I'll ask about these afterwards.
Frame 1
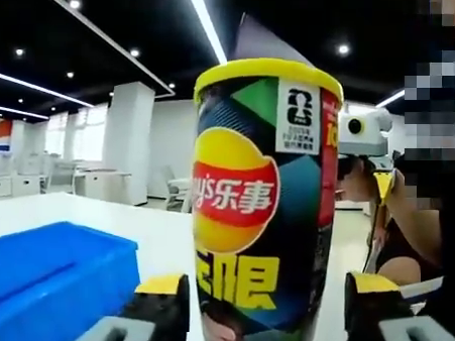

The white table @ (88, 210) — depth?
~62.0 cm.
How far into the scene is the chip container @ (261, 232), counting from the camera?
~6.6 cm.
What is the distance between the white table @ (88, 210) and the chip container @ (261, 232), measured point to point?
~76.0 cm.
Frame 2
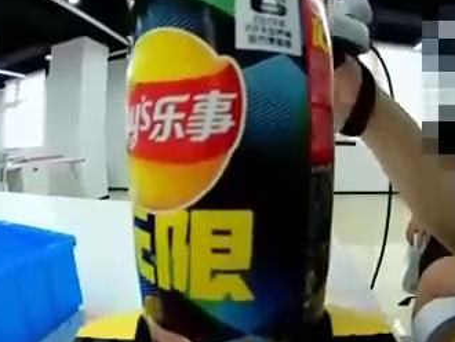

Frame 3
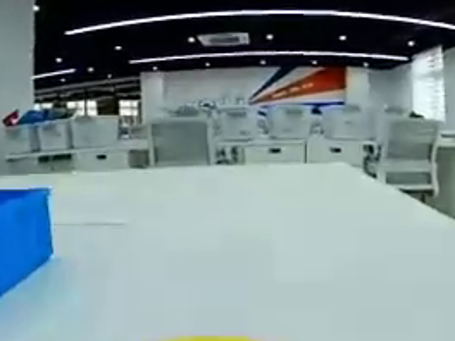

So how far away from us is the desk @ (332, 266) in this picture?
~30.9 cm.
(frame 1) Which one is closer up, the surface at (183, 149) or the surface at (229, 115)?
The surface at (229, 115).
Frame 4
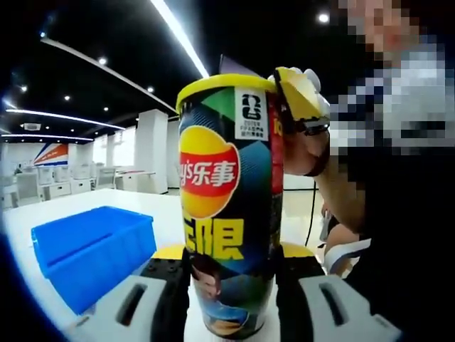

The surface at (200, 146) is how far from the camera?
~6.8 cm.
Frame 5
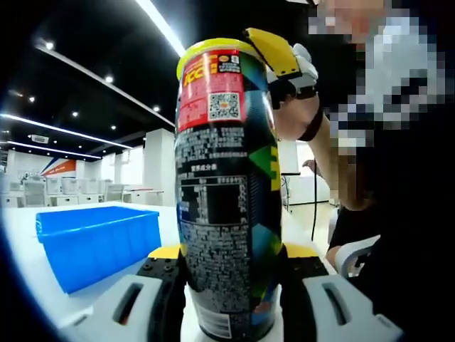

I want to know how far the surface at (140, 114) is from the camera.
~331.8 cm.
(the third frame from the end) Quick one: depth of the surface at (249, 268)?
~31.8 cm.
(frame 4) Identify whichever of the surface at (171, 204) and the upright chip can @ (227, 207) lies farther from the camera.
The surface at (171, 204).
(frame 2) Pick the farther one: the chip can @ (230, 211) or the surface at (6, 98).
The surface at (6, 98).
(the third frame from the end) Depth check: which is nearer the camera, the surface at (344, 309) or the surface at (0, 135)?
The surface at (344, 309).
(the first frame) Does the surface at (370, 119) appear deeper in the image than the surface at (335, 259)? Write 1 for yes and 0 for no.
0
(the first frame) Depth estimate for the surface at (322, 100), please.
~6.7 cm.
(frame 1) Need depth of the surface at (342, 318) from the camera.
~17.7 cm.
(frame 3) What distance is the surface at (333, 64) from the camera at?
~580.1 cm.
